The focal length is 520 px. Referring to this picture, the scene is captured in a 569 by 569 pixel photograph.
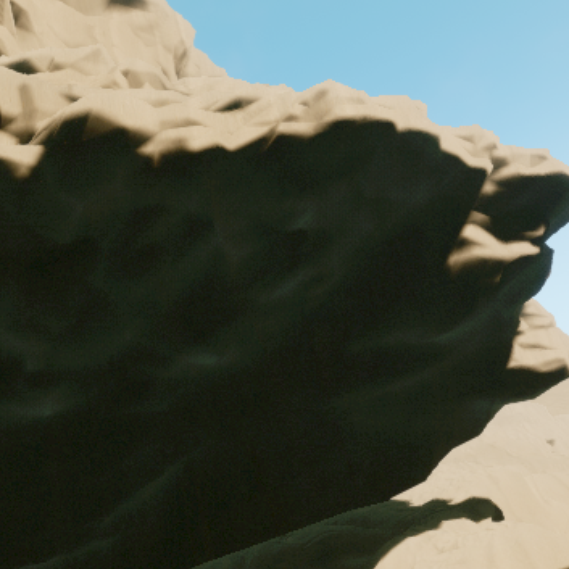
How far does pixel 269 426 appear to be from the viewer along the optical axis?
11.7 metres

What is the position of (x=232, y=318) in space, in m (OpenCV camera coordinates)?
(-0.96, 0.60, 9.94)

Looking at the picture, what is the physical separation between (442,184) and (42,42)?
1888cm

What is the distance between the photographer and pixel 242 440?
37.9ft

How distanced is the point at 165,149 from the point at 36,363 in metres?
4.12

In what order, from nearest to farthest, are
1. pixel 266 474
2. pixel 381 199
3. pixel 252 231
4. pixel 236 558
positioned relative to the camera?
pixel 252 231
pixel 381 199
pixel 266 474
pixel 236 558

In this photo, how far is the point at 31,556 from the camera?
902cm

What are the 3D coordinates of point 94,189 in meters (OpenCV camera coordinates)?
(-2.81, -1.44, 7.69)

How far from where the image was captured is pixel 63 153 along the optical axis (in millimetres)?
7161

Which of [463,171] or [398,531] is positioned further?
[398,531]

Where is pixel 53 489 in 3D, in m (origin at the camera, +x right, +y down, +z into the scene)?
(-3.90, 3.44, 9.23)

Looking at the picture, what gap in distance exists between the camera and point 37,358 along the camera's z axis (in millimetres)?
8561

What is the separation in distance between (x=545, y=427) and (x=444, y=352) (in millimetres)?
80048

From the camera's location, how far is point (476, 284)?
10.9 m

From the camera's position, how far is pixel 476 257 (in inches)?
423

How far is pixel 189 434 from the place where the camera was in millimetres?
10880

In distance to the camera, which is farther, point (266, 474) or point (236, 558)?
point (236, 558)

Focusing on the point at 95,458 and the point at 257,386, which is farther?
the point at 257,386

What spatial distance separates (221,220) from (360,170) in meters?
2.61

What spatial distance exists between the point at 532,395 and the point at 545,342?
166 cm

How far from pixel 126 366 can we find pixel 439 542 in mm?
7214

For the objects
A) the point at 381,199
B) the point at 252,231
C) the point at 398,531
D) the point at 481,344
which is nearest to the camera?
the point at 252,231

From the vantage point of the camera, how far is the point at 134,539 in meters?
10.8
